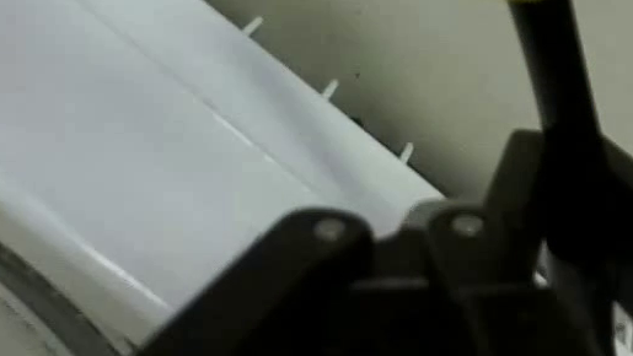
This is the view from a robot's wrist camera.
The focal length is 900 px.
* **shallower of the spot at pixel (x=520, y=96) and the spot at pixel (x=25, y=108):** the spot at pixel (x=25, y=108)
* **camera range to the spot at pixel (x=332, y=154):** 11 inches
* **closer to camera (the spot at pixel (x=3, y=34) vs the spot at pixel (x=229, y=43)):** the spot at pixel (x=3, y=34)
